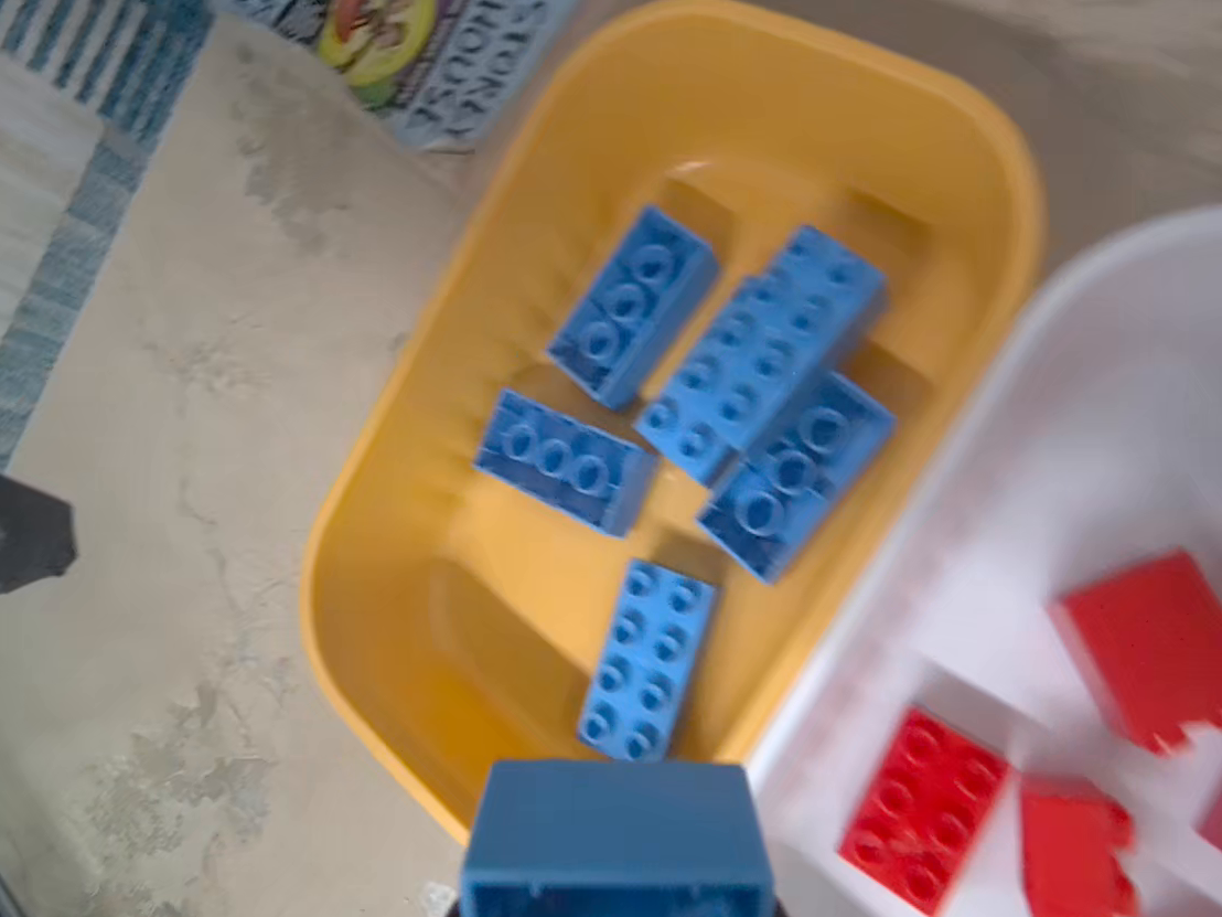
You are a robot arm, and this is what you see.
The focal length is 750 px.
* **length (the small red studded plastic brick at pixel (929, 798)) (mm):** 48
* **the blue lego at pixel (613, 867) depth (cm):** 7.3
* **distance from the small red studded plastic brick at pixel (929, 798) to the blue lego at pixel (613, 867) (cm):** 17.8
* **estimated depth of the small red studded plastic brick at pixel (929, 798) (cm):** 21.8
